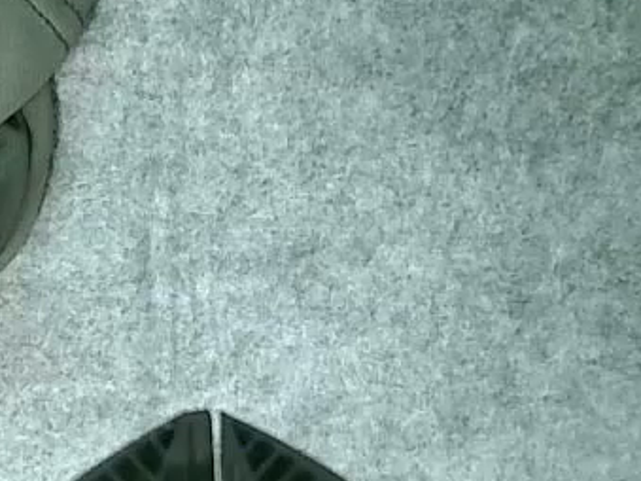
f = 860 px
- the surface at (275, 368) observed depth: 22.2 centimeters
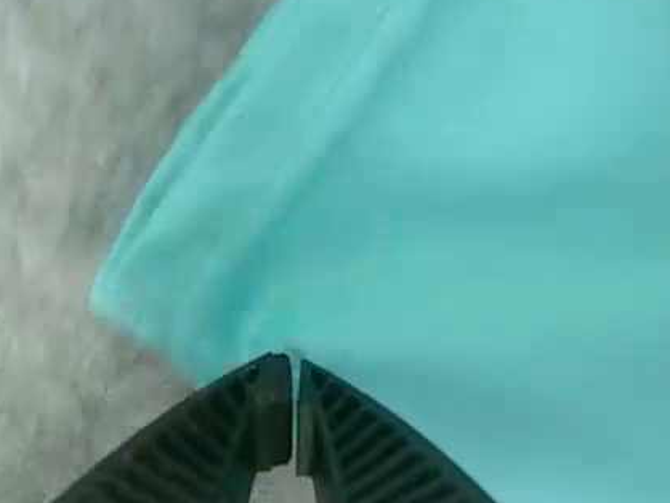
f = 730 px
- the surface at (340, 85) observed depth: 13.8 centimeters
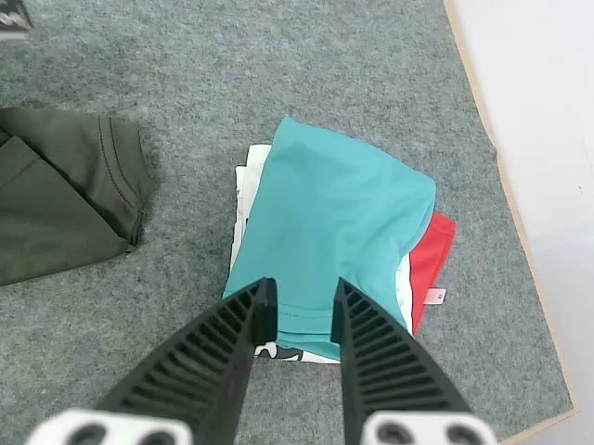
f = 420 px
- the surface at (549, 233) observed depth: 46.8 centimeters
